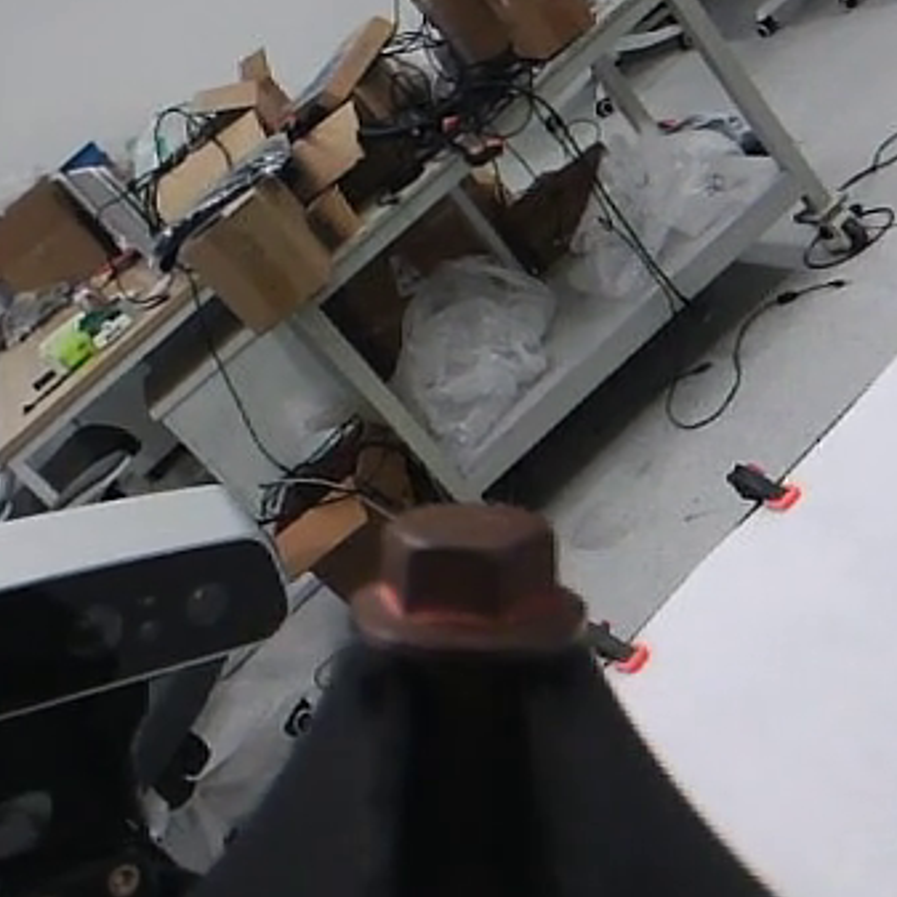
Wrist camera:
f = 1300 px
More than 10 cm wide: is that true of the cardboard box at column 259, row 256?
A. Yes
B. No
A
